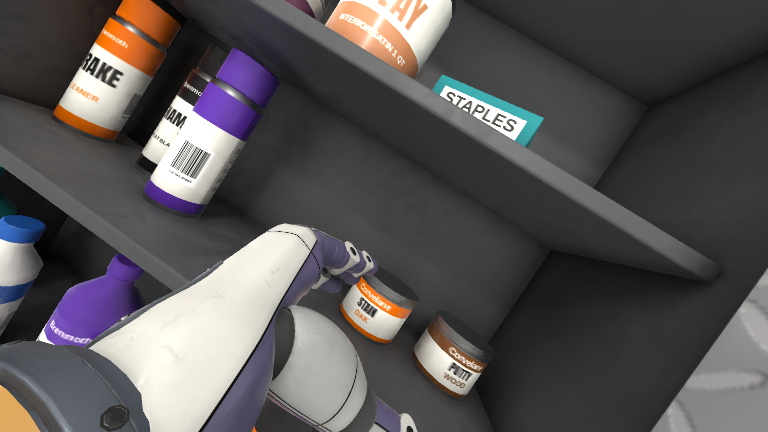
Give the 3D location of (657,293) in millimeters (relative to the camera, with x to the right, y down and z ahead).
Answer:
(230, 65, 236)

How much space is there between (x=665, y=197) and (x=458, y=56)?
1.077 ft

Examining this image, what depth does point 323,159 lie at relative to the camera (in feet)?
1.506

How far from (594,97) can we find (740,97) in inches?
6.46

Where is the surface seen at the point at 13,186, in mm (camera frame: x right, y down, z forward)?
(-536, -43, 406)

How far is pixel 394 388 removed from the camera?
0.271 metres

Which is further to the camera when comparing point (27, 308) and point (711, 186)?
point (27, 308)

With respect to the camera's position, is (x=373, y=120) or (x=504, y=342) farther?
(x=504, y=342)

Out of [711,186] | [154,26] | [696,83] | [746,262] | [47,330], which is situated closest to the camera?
[746,262]

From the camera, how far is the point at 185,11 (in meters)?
0.428

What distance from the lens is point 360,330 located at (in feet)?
1.070

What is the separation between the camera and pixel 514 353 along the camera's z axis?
0.361 metres

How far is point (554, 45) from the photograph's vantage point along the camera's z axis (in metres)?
0.418

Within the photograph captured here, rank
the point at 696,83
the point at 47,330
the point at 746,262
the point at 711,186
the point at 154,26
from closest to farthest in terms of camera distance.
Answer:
the point at 746,262, the point at 711,186, the point at 47,330, the point at 696,83, the point at 154,26

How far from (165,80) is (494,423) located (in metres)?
0.705

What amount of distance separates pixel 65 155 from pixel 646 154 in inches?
26.77

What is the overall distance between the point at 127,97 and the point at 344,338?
494mm

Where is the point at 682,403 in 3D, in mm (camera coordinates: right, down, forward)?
(172, 108, 162)

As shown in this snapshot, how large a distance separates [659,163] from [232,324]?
0.450 m

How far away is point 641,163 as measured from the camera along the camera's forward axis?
1.170ft

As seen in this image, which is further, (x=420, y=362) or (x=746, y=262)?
(x=420, y=362)

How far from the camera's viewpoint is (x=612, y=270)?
29.5cm

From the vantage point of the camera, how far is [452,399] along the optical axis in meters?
0.319
